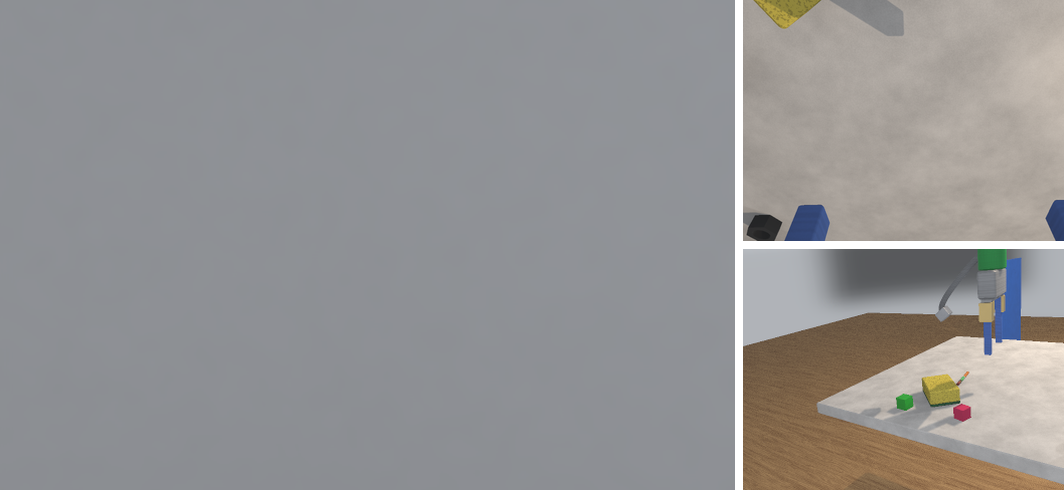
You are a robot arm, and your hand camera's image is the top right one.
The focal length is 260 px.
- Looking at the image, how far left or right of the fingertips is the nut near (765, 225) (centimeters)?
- Best guess: 18.9 centimeters to the left.
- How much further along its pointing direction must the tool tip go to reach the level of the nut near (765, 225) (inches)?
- 4.1 inches more.
